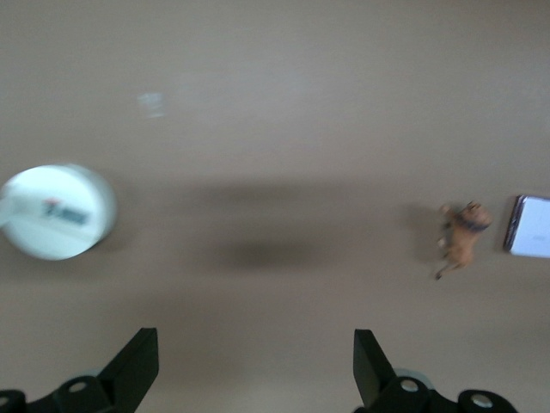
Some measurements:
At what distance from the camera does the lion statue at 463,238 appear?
~17.6 in

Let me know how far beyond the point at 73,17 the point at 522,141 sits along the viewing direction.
~2.6 in

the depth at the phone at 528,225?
~18.8 in

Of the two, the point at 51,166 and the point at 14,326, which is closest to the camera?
the point at 51,166

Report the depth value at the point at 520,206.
~18.7 in

